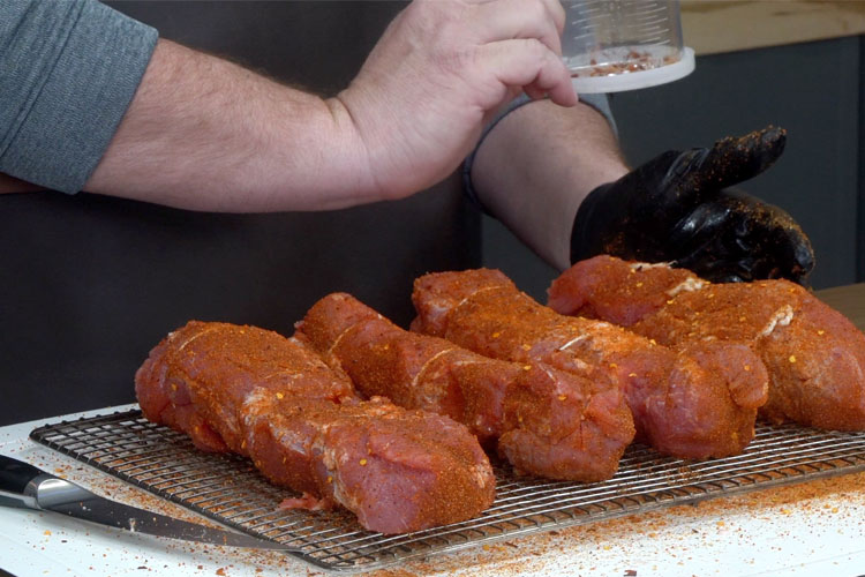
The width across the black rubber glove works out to 0.09m.
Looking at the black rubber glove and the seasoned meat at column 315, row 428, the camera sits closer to the seasoned meat.
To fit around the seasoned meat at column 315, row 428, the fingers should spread 0.08m.
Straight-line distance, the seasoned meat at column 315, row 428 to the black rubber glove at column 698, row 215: 0.40m.
